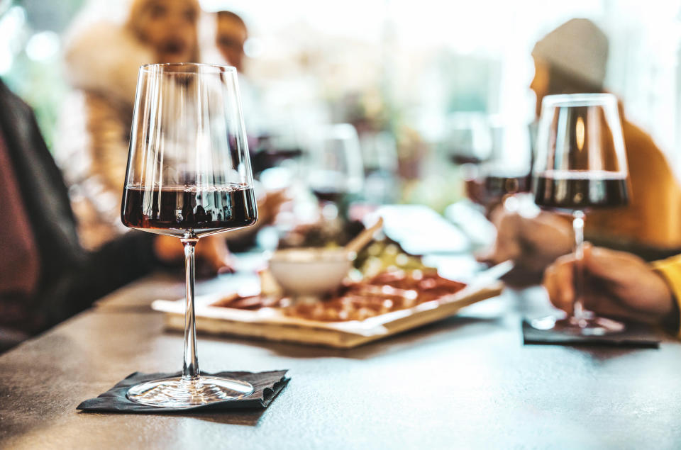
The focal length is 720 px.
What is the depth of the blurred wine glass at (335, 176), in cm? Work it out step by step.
Endpoints: (344, 123), (343, 218)
Actual span ≈ 25.5 cm
Span in the image = √((344 - 343)² + (218 - 123)²) = 95 px
Distance = focal length · actual span / span in the image = 720 · 25.5 / 95 = 193.3 cm
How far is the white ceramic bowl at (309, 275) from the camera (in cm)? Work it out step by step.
Endpoints: (267, 268), (351, 266)
Actual span ≈ 14.0 cm
Span in the image = √((351 - 267)² + (268 - 266)²) = 84 px
Distance = focal length · actual span / span in the image = 720 · 14.0 / 84 = 120.0 cm
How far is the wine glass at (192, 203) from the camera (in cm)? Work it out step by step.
Endpoints: (188, 62), (188, 407)
Actual span ≈ 34.1 cm
Span in the image = 407 - 62 = 345 px
Distance = focal length · actual span / span in the image = 720 · 34.1 / 345 = 71.2 cm
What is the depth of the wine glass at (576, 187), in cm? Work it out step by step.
Endpoints: (580, 93), (579, 333)
Actual span ≈ 36.4 cm
Span in the image = √((580 - 579)² + (333 - 93)²) = 240 px
Distance = focal length · actual span / span in the image = 720 · 36.4 / 240 = 109.2 cm
